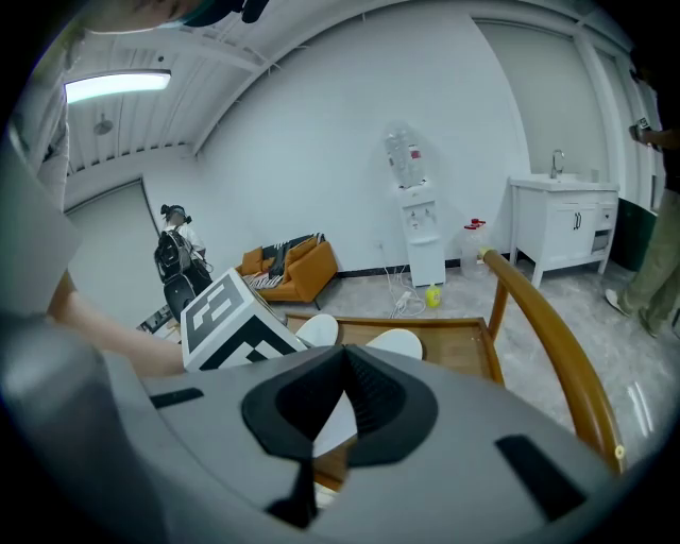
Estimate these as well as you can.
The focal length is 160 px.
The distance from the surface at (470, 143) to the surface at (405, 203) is 2.5 feet.
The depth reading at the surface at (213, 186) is 6.8 feet.
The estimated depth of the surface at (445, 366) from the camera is 0.7 feet.
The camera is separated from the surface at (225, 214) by 7.4 feet.
